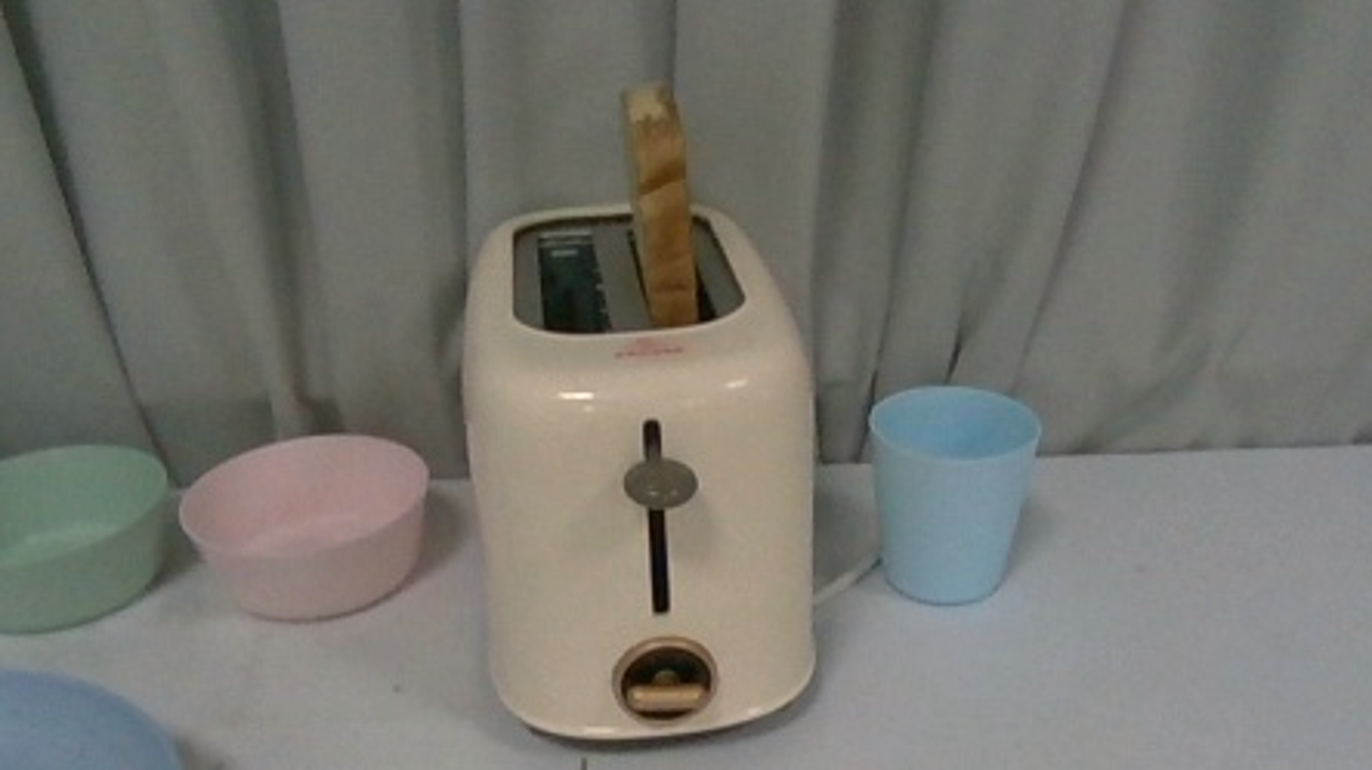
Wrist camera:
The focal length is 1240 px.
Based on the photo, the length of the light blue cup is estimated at 10.4 cm.
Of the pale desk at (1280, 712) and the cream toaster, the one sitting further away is the pale desk.
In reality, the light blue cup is 6.7 cm wide.
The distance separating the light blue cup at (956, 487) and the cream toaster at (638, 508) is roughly 17.6 cm.
